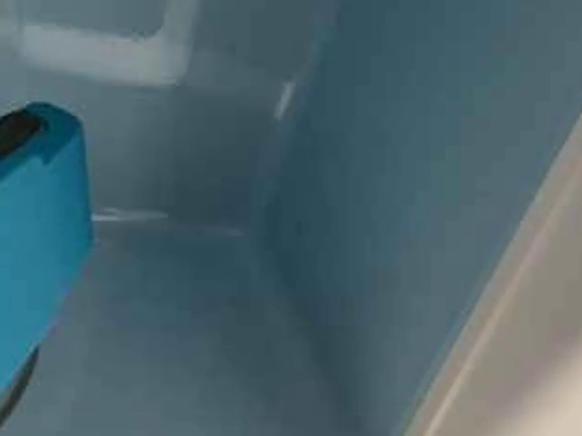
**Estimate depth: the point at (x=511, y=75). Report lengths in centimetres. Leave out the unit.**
18.5

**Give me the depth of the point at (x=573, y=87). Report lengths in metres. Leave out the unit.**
0.168

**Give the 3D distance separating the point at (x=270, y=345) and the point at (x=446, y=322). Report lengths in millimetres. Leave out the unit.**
78

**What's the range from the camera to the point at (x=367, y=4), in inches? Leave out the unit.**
9.7

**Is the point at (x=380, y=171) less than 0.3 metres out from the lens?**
Yep

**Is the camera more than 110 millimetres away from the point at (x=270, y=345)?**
Yep

